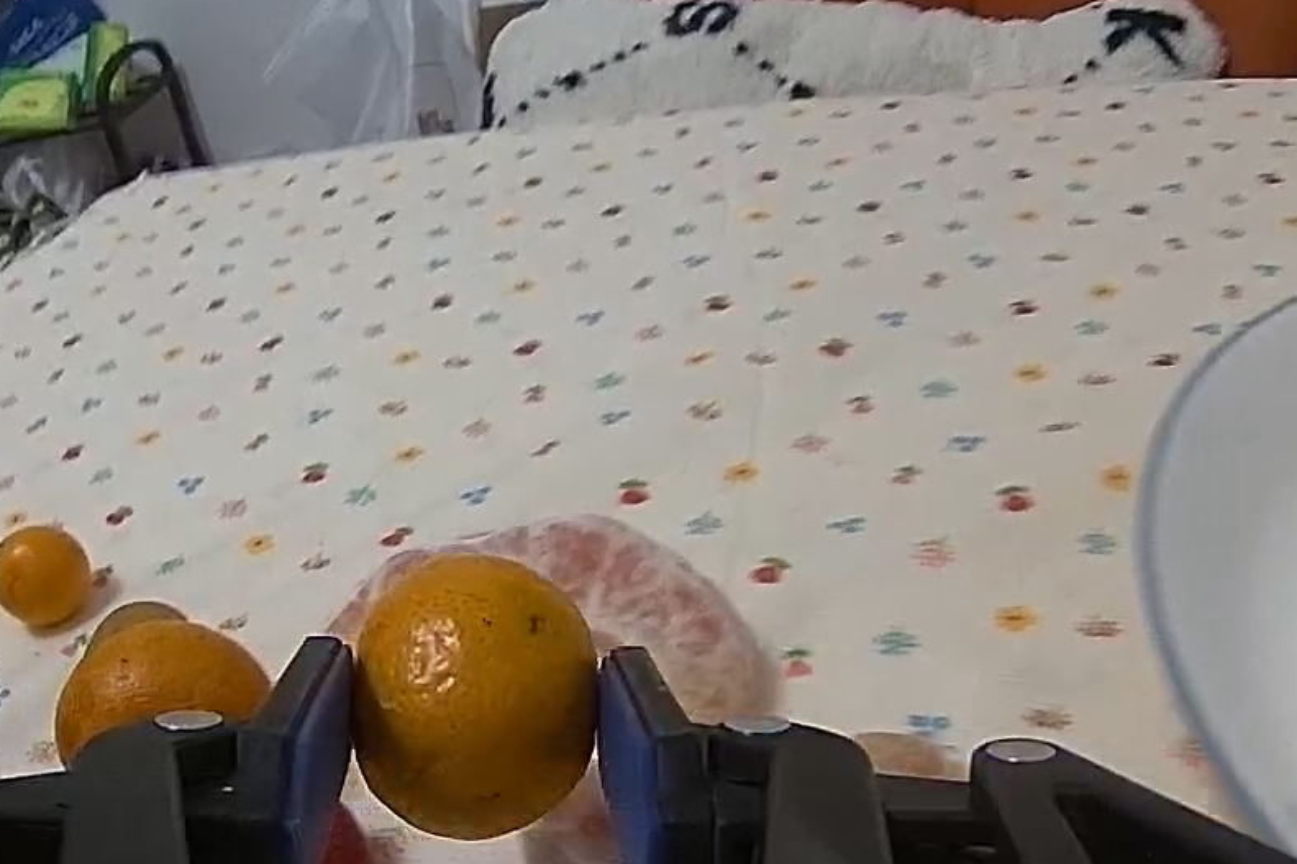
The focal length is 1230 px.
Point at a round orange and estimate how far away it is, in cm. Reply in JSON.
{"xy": [469, 658], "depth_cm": 13.2}
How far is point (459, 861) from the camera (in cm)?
21.2
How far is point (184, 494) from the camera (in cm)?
33.3
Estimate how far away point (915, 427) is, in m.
0.29
